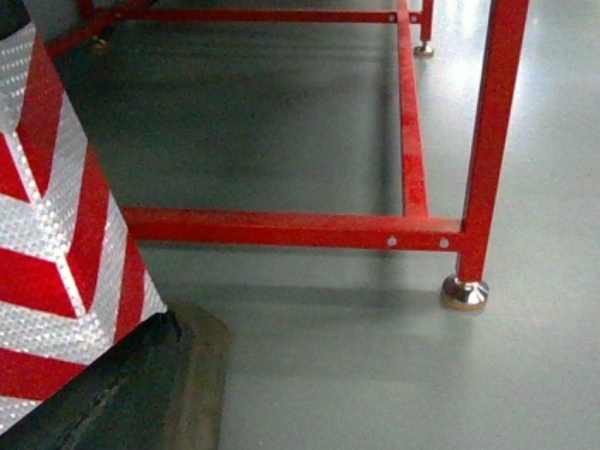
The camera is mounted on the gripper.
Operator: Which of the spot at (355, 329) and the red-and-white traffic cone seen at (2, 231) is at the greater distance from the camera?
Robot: spot at (355, 329)
